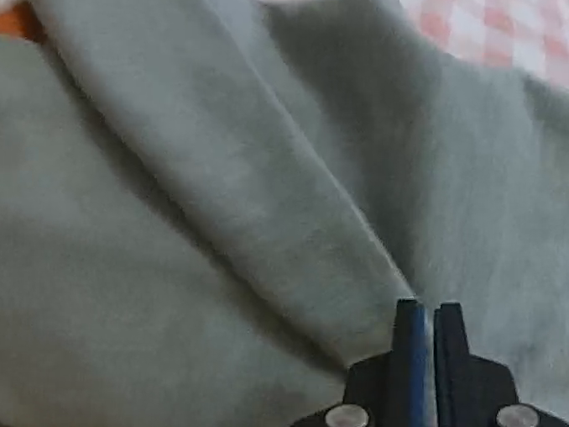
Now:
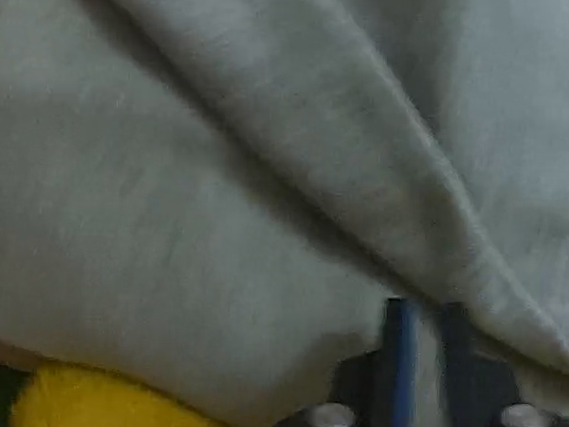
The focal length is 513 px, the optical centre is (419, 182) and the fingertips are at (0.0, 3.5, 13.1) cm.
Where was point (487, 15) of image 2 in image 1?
[458, 164]
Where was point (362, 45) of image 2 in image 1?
[348, 207]
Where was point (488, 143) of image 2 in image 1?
[456, 287]
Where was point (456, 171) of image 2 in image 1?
[428, 312]
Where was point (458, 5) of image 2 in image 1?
[432, 158]
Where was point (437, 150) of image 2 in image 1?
[412, 294]
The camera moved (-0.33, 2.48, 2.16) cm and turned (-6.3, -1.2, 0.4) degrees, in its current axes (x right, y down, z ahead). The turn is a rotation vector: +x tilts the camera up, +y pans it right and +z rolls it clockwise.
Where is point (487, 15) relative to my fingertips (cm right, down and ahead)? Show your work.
Same point in image 1: (458, 164)
Lens distortion: small
With the camera's turn undone = (458, 164) rotated by (6.3, 1.2, -0.4) degrees = (469, 107)
Parallax in y = 107 - 15 = 92 px
Pixels from centre = 107 - 182 = -75 px
Depth = (focal length × move down - pixels from centre × move ahead) / parallax = (513 × 2.48 - (-75) × 2.16) / 92 = (1272.24 - (-162)) / 92 = 1434.24 / 92 = 15.6 cm
Right of the camera ≈ 2.1 cm
Down from the camera ≈ -5.3 cm
Offset = (right, down, depth) - fingertips = (2.1, -5.3, 15.6) - (0.0, 3.5, 13.1) = (2.1, -8.8, 2.5) cm
Between the fingers? no
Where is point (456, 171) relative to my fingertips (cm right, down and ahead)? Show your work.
Same point in image 1: (428, 312)
Lens distortion: small
With the camera's turn undone = (428, 312) rotated by (6.3, 1.2, -0.4) degrees = (439, 253)
Parallax in y = 253 - 171 = 82 px
Pixels from centre = 253 - 182 = 71 px
Depth = (focal length × move down - pixels from centre × move ahead) / parallax = (513 × 2.48 - 71 × 2.16) / 82 = (1272.24 - 153.36) / 82 = 1118.88 / 82 = 13.6 cm
Right of the camera = (x - centre x) × depth / focal length = (456 - 419) × 13.6 / 513 = 1.0 cm
Down from the camera = (y - centre y) × depth / focal length = (171 - 182) × 13.6 / 513 = -0.3 cm
Offset = (right, down, depth) - fingertips = (1.0, -0.3, 13.6) - (0.0, 3.5, 13.1) = (1.0, -3.8, 0.5) cm
Between the fingers? no
